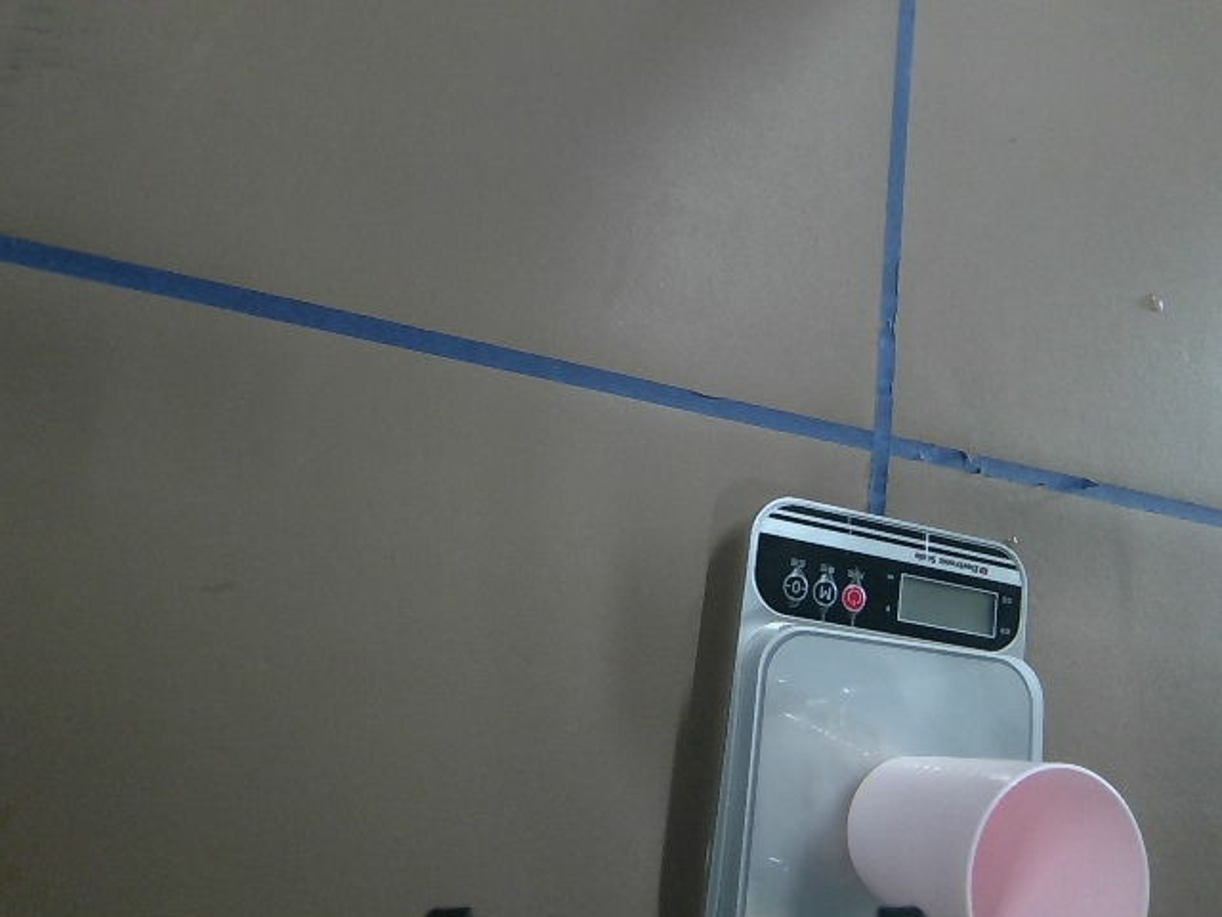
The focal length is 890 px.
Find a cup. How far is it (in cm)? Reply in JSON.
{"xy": [951, 835], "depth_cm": 29.3}
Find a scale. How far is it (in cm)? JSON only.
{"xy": [881, 625], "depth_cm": 39.6}
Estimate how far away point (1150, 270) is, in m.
0.51
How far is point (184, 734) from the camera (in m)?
0.31
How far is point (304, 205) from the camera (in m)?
0.35
